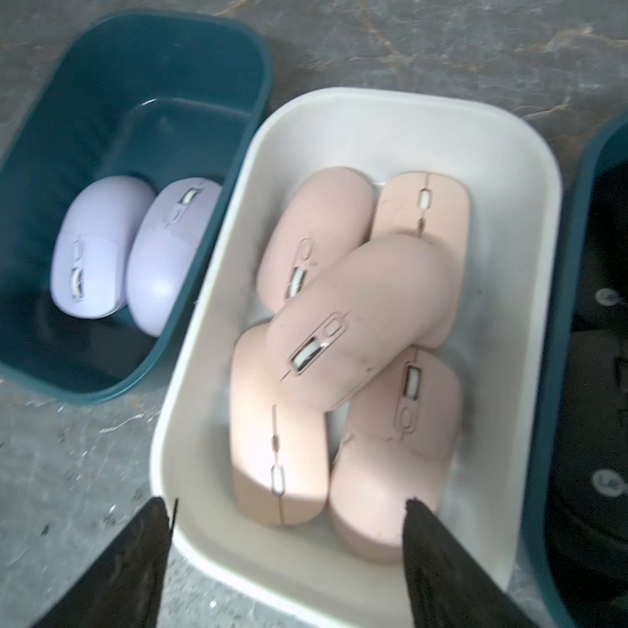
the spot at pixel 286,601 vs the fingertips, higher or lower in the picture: lower
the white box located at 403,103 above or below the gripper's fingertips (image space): above
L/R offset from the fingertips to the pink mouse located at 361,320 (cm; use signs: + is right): 3.4
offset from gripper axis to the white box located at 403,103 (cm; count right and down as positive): (6.2, -9.8)
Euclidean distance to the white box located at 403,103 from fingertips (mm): 198
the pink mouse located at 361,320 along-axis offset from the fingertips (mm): 90
